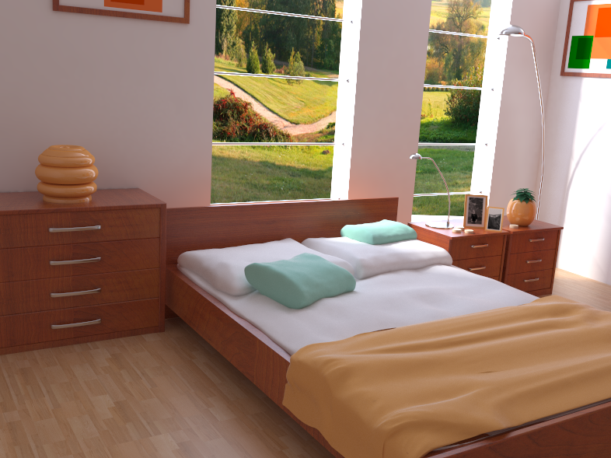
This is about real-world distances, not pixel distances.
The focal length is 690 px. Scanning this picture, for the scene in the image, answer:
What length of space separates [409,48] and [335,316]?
209 cm

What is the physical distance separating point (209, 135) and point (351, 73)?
0.98 meters

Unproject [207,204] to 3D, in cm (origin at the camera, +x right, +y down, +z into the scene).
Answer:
(-52, -13, 370)

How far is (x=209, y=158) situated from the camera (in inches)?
144

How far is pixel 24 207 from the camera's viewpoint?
289 cm

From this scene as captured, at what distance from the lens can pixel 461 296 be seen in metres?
3.09

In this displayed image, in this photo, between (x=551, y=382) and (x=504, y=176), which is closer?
(x=551, y=382)

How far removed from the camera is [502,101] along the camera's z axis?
465 centimetres

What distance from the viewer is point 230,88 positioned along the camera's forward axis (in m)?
5.85

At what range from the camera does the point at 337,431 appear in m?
2.07

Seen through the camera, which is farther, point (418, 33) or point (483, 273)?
point (418, 33)

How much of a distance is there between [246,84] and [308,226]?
8.29 ft

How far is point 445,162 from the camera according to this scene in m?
6.62

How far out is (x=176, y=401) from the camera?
8.54 ft

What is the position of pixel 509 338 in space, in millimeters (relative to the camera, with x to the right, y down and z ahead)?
(747, 401, 2513)

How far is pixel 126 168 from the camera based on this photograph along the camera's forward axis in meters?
3.44

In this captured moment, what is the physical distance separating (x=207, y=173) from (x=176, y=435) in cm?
164

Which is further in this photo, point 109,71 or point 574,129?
point 574,129

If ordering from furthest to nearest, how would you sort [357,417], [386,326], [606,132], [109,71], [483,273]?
[606,132]
[483,273]
[109,71]
[386,326]
[357,417]

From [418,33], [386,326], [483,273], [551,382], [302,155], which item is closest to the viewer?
[551,382]

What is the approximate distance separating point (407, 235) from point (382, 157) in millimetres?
741

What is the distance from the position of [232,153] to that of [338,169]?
6.47 feet

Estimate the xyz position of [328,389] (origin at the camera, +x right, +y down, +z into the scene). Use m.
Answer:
(0.07, 0.50, 2.12)
